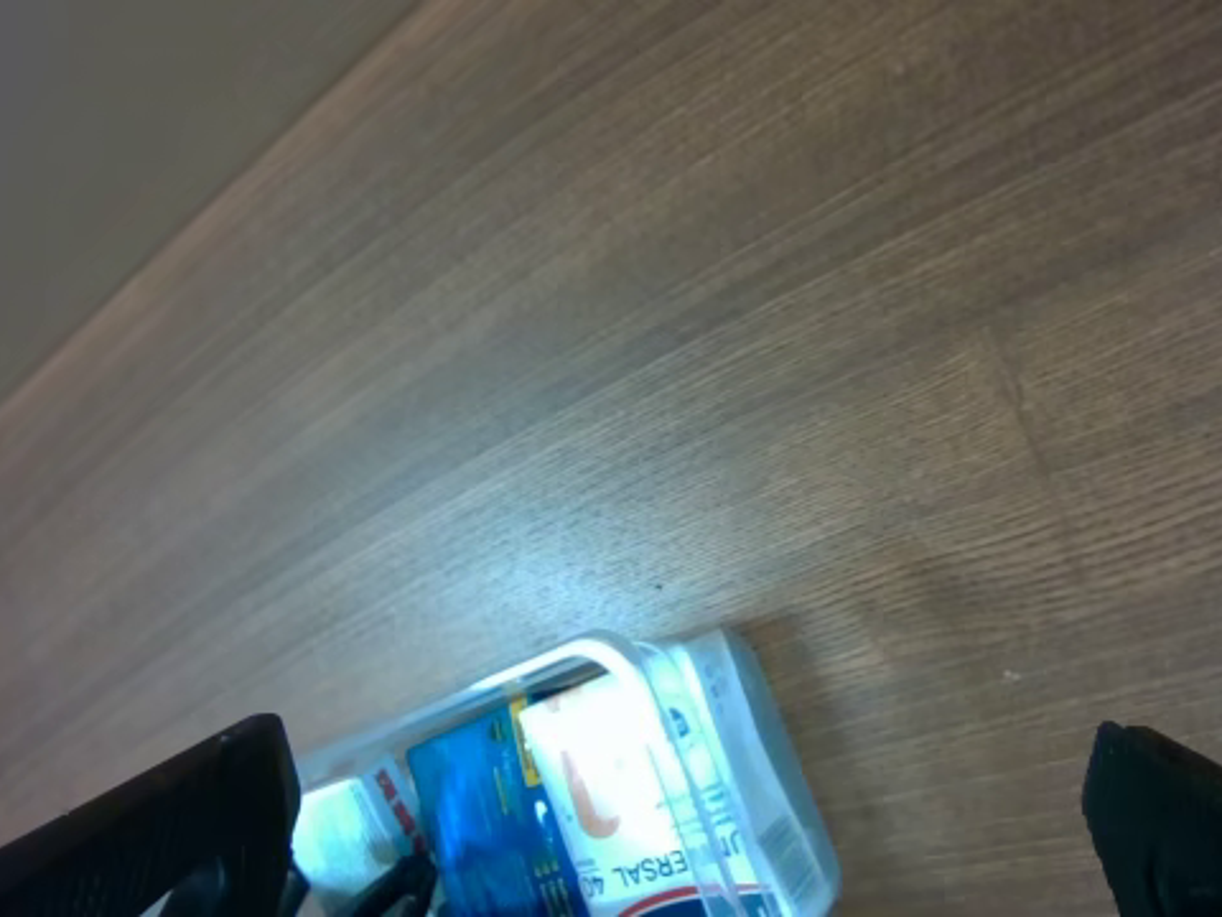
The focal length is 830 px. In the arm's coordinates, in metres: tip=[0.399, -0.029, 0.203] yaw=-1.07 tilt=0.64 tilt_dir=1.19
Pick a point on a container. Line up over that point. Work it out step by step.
Container: at (645, 762)
Going straight down, the gripper lands at: (979, 588)
Gap right in the picture: about -0.107 m
Gap up in the picture: about -0.062 m
Picture right, in the arm's axes = (cos(yaw), sin(yaw)) = (cos(-1.07), sin(-1.07)) = (0.480, -0.877)
Picture up, in the arm's axes = (-sin(yaw), cos(yaw)) = (0.877, 0.480)
Move = gap right * picture right + gap up * picture up = -0.107 * (0.480, -0.877) + (-0.062) * (0.877, 0.480) = (-0.106, 0.064) m
Target = tip + move = (0.399, -0.029) + (-0.106, 0.064) = (0.293, 0.035) m
Length of the move = sqrt((-0.106)^2 + 0.064^2) = 0.124 m
Already lined up (within 0.02 m)? 0.124 >= 0.02, so no
